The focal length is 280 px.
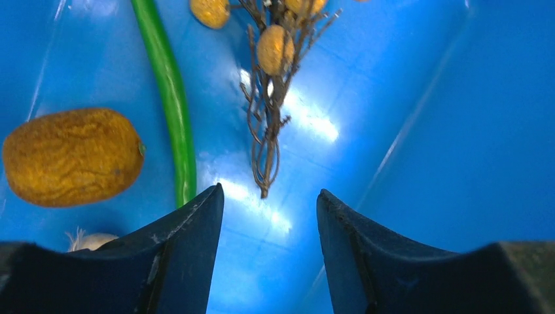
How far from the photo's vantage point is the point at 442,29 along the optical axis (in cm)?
20.7

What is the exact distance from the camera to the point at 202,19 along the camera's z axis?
16.2 cm

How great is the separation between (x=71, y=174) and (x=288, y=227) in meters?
0.151

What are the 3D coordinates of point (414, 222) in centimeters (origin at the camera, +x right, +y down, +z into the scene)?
(9.8, 4.3, 19.3)

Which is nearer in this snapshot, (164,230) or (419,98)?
(164,230)

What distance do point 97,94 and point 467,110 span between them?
238 millimetres

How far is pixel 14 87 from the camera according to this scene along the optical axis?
0.524 feet

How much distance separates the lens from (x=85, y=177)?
0.471 ft

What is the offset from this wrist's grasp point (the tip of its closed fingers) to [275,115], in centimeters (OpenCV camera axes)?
(0.4, -4.6, 2.4)

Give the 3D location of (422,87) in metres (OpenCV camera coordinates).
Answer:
(0.116, -0.055, 0.217)

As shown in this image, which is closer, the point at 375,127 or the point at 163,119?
the point at 163,119

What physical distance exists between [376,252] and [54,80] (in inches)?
7.58

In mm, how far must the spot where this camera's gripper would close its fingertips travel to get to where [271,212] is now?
75

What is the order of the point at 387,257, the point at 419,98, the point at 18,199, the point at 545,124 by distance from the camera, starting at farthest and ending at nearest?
the point at 419,98, the point at 18,199, the point at 545,124, the point at 387,257

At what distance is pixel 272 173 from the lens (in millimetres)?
210

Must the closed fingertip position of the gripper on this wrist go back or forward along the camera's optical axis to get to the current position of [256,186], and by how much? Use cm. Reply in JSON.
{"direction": "forward", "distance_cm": 6.2}

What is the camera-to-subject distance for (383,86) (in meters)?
0.210

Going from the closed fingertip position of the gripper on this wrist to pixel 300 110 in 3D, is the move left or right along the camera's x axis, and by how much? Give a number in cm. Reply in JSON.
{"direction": "right", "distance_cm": 2.2}

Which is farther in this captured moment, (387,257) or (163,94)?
(163,94)

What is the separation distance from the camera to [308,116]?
20.5cm

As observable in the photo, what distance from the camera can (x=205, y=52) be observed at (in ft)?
0.580

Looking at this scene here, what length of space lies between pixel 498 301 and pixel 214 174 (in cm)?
18.2

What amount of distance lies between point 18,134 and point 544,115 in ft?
0.893

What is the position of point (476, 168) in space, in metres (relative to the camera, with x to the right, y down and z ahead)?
(0.125, 0.005, 0.171)

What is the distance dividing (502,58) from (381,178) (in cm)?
11.2

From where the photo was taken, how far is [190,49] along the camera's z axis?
0.174m

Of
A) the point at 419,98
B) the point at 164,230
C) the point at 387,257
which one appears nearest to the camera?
the point at 387,257
